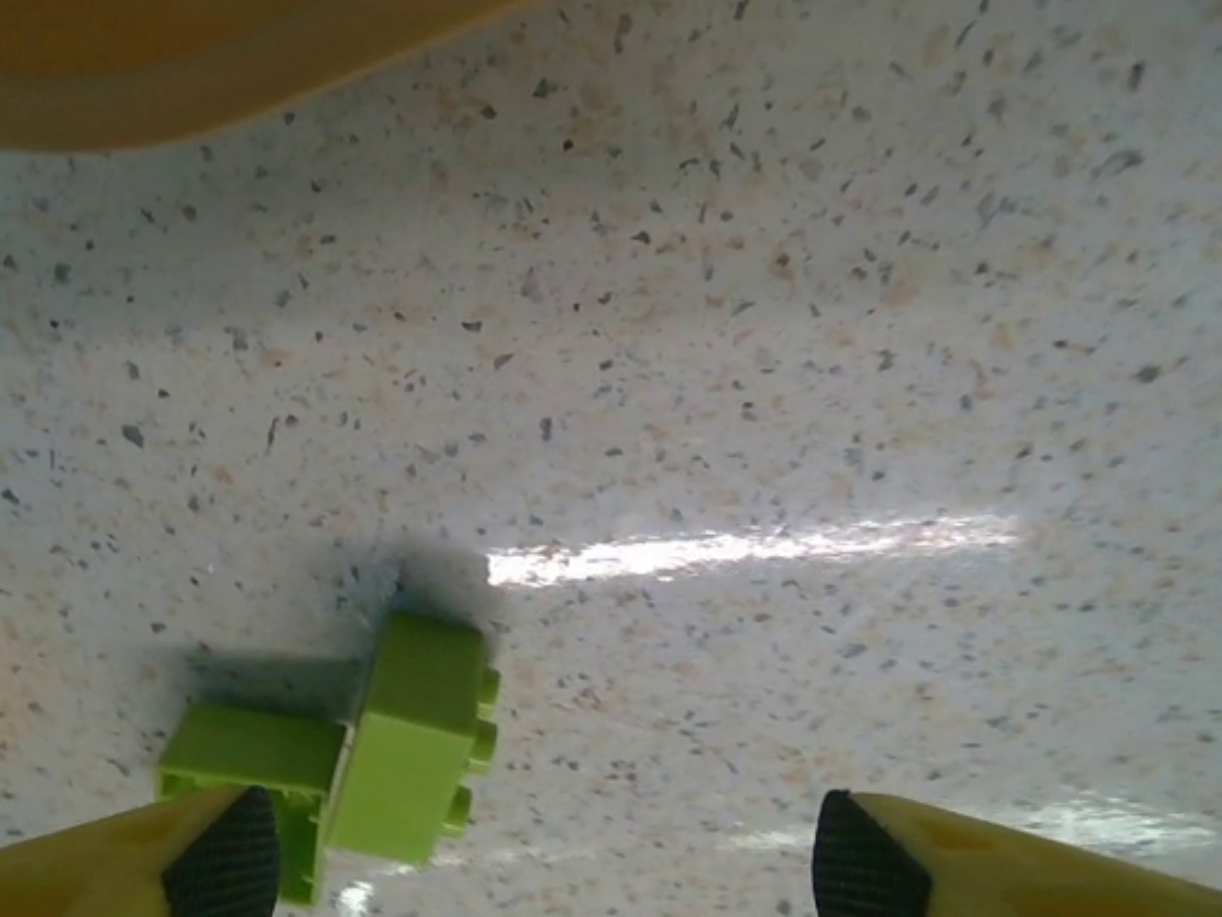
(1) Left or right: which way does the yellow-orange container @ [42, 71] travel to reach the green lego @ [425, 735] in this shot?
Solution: Right.
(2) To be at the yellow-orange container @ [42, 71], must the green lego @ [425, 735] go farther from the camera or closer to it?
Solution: Closer.
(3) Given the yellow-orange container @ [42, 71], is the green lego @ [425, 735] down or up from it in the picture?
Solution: Down.
